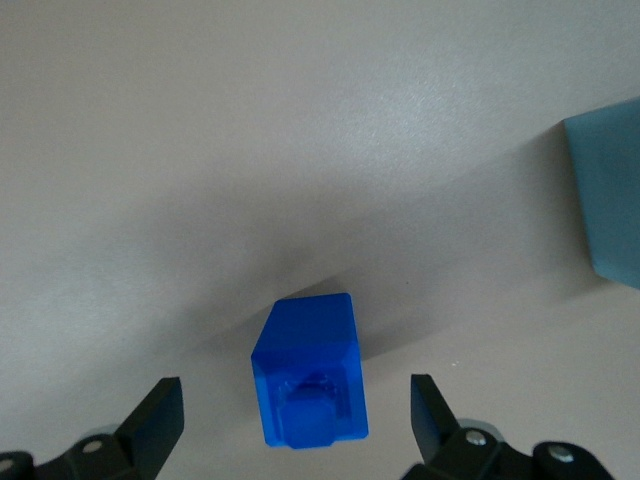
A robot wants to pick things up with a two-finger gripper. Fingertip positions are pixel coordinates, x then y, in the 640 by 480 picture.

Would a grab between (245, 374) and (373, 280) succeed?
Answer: No

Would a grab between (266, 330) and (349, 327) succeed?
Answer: No

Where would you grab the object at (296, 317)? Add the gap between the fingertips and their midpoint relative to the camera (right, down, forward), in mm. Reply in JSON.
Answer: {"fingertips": [[240, 379], [385, 364]], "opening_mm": 69, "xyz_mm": [-6, 62, 181]}

